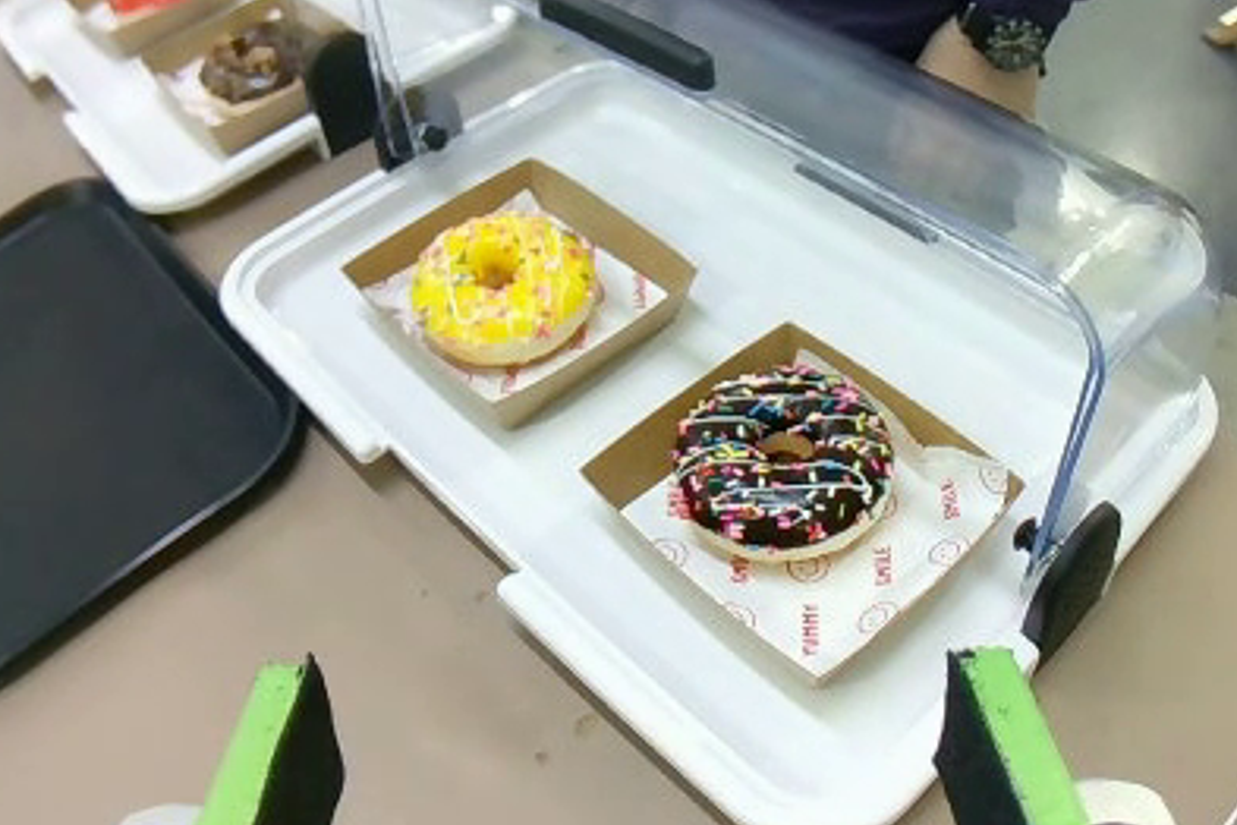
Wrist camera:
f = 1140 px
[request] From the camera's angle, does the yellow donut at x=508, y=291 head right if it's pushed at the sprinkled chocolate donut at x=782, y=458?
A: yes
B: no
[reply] A: yes
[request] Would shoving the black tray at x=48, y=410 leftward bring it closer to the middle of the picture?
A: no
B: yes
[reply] A: no
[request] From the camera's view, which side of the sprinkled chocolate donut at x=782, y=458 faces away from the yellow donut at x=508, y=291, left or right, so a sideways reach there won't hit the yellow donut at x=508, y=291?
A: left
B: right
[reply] B: right
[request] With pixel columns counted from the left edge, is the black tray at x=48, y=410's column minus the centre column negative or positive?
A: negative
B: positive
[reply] A: negative
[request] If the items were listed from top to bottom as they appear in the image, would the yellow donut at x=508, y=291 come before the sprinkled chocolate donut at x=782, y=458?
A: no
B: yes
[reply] B: yes
